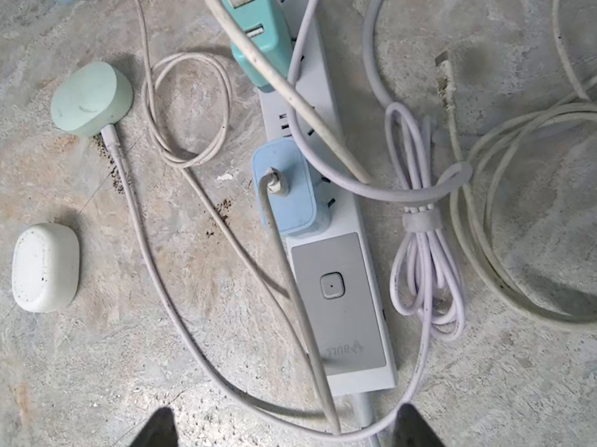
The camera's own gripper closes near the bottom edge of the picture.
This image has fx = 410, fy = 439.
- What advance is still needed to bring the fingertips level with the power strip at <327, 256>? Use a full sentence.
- For the fingertips to be even with the power strip at <327, 256>, the arm must advance 4.9 inches.
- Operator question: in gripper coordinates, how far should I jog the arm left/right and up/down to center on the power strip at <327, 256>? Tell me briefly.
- Move 1.1 inches right and 1.7 inches down.
